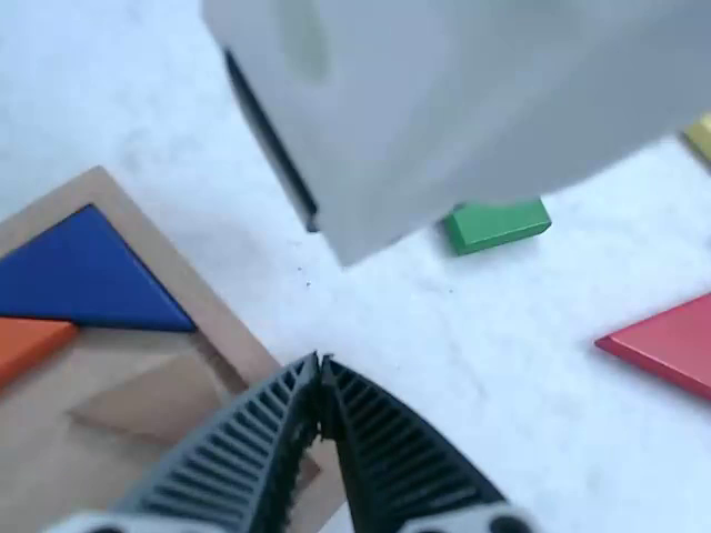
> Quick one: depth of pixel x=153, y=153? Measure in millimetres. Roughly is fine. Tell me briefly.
About 165 mm.
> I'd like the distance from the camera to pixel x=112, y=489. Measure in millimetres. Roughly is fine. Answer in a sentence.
The depth is 128 mm.
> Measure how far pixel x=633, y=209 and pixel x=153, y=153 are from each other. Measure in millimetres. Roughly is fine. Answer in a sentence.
My estimate is 171 mm.
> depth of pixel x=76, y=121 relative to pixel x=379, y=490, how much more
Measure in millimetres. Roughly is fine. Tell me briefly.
Around 81 mm, I think.
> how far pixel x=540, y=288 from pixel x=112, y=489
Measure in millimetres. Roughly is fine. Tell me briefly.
Around 140 mm.
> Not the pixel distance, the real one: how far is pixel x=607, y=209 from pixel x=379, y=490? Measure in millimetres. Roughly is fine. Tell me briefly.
About 147 mm apart.
